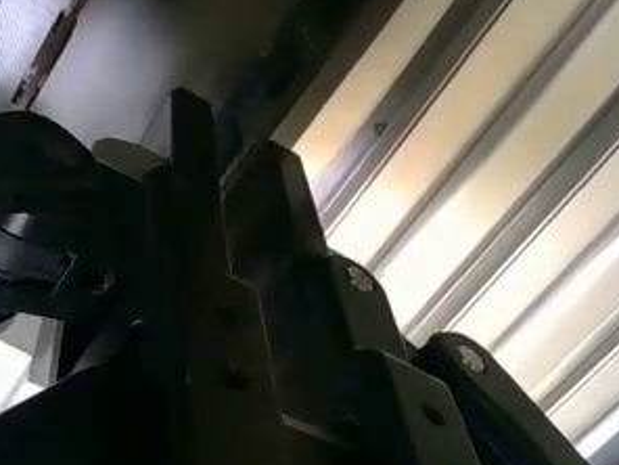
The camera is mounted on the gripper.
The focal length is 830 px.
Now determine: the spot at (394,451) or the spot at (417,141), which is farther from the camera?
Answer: The spot at (417,141)
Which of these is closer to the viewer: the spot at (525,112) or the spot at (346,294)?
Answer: The spot at (346,294)
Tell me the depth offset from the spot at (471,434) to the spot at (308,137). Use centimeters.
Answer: Around 6.5 cm
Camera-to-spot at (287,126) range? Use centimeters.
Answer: Around 16.5 cm
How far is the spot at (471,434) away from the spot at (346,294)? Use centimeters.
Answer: Around 2.3 cm
